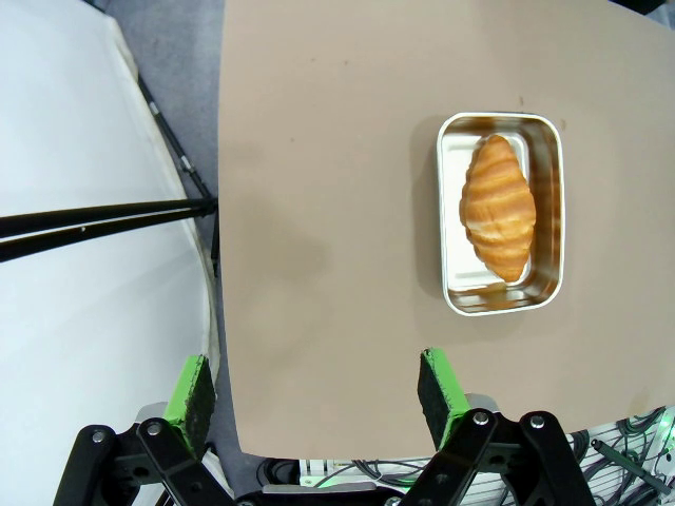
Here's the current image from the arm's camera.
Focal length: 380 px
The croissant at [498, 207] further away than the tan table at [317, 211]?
No
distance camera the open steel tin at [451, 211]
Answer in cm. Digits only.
37.2
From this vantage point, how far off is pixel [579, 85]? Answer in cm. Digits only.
34.0
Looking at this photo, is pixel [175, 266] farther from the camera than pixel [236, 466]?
No
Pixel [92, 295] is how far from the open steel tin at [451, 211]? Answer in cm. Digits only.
72.1
